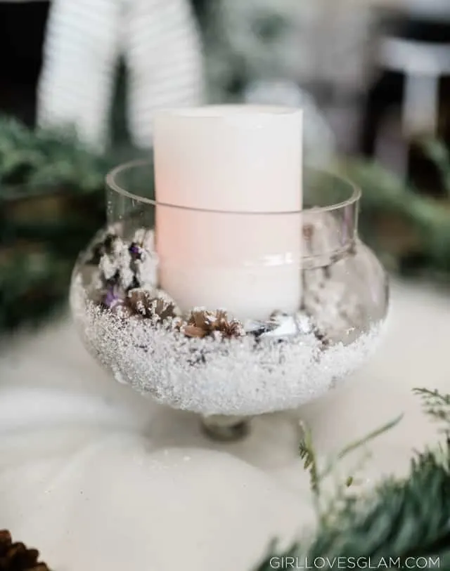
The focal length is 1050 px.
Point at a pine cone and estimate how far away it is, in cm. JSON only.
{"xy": [211, 324], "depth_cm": 51.9}
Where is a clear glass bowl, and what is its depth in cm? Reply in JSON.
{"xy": [228, 298], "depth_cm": 53.7}
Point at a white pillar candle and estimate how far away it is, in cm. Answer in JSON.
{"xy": [230, 208], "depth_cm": 54.3}
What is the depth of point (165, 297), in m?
0.534
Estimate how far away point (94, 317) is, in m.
0.545
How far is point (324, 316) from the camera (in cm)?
56.5
